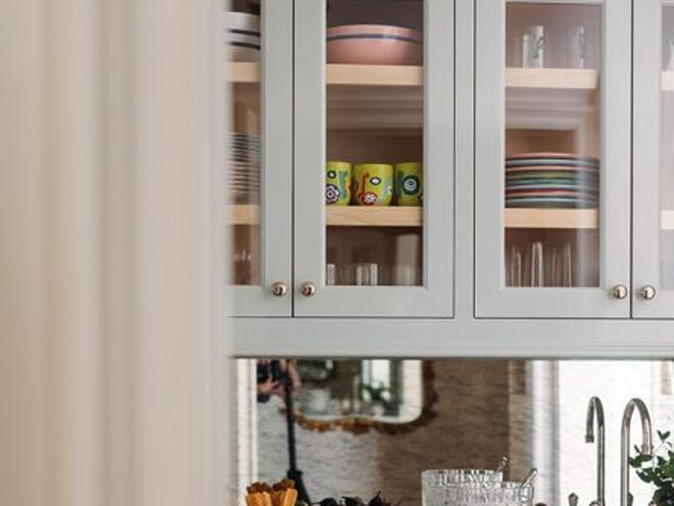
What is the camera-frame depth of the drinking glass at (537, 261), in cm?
274.6
